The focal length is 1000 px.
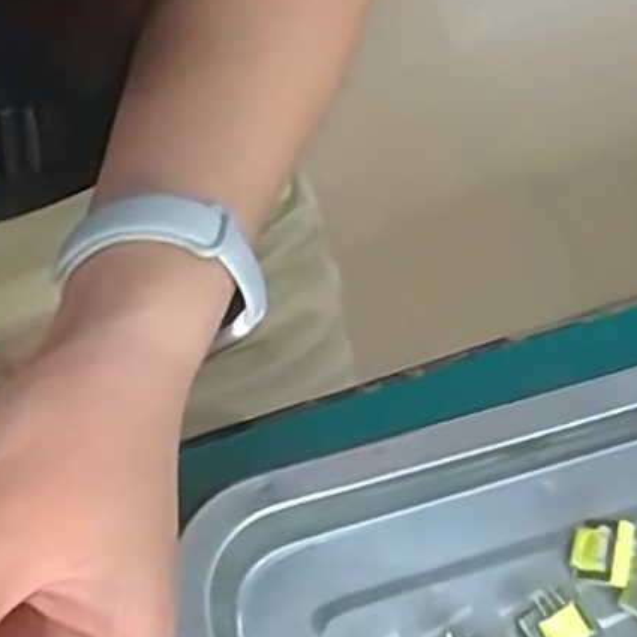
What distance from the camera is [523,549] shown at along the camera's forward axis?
33.0cm

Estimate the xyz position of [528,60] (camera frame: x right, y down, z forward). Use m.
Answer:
(0.448, -0.551, 2.146)

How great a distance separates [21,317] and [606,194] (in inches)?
60.94

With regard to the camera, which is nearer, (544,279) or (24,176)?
(24,176)

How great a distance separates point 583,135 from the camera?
1.901m

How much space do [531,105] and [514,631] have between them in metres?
1.855

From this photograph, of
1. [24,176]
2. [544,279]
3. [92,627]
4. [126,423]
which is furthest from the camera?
[544,279]

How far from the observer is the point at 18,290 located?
0.422 meters

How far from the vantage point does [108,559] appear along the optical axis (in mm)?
236

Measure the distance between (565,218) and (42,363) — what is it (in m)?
1.681

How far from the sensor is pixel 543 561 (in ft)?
1.076

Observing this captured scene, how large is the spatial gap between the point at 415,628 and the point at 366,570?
23 mm

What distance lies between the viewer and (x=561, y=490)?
345 mm

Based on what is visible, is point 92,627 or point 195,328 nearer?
point 92,627

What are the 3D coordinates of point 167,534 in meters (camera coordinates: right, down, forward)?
(-0.039, 0.055, 0.254)

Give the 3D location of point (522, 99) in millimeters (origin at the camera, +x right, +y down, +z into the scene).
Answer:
(419, -451, 2067)

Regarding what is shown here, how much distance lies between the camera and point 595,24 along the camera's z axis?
204.7 centimetres

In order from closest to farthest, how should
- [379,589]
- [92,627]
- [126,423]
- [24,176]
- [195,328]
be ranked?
[92,627] → [126,423] → [195,328] → [379,589] → [24,176]

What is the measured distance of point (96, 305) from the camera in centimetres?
27.3

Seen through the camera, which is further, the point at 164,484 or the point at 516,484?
the point at 516,484

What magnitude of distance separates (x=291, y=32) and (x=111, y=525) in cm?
19.9

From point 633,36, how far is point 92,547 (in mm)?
1882

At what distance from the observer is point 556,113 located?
1.999 meters
